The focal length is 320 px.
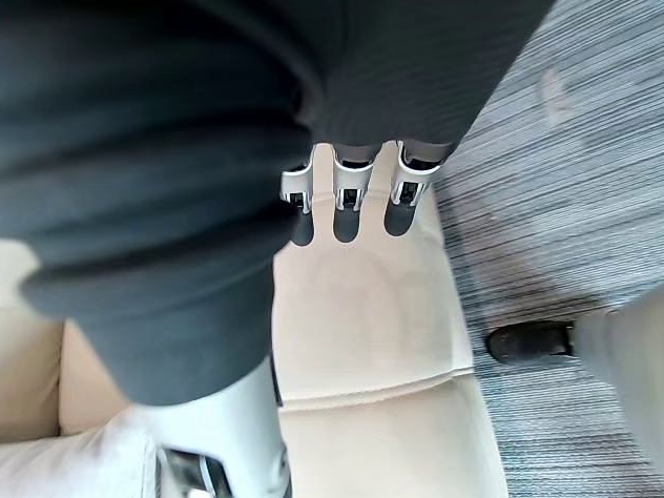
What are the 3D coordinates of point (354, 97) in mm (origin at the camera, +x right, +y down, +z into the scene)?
(4, -30, 65)

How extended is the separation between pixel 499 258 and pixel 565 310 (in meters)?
0.12

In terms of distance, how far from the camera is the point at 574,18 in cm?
59.4

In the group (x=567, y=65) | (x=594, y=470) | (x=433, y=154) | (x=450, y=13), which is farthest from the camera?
(x=567, y=65)

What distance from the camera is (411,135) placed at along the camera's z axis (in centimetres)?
8.1

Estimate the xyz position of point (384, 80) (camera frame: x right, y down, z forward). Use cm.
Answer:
(1.0, -3.2, 6.2)

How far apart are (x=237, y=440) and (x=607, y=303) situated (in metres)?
0.62

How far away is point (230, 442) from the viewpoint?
0.06 m

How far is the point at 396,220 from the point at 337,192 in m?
0.04

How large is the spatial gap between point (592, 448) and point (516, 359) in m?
0.16

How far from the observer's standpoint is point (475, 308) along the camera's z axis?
1.886ft

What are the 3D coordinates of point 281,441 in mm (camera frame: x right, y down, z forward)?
(-12, 47, 75)

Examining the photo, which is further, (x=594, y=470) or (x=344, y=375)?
(x=594, y=470)

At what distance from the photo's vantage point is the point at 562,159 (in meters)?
0.56

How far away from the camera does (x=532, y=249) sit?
1.818ft

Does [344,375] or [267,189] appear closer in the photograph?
[267,189]

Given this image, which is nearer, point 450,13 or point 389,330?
point 450,13

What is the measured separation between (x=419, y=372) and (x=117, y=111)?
278 millimetres

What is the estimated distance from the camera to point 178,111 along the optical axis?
0.136 ft

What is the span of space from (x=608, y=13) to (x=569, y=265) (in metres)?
0.45

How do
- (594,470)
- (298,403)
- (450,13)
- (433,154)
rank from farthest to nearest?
(594,470)
(298,403)
(433,154)
(450,13)

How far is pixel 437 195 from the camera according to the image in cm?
64.3

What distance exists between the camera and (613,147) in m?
0.54
